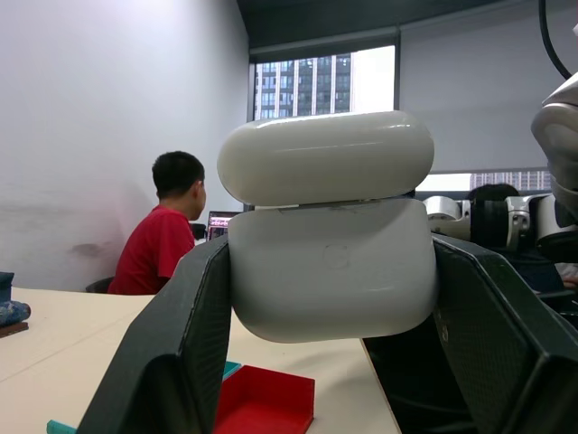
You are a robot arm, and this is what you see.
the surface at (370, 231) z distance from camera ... 87 mm
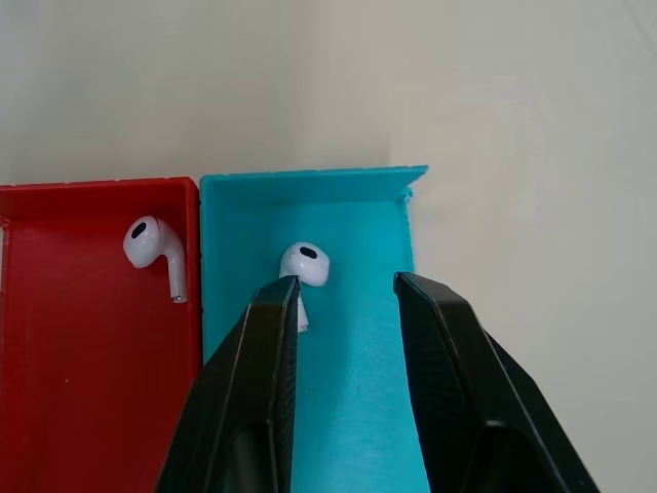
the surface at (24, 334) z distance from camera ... 153 mm
